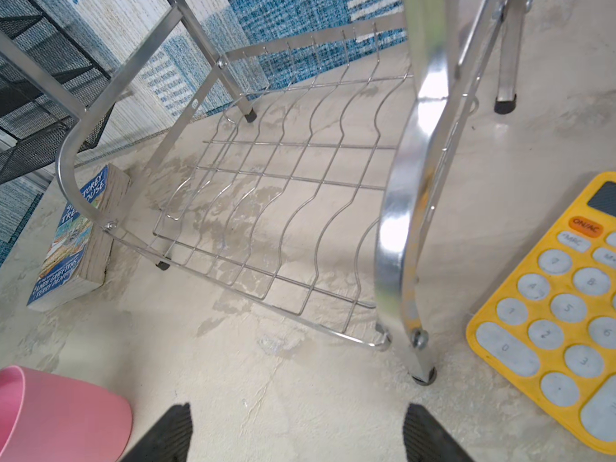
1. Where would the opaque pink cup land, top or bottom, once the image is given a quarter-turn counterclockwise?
bottom
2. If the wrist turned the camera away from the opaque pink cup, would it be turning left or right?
right
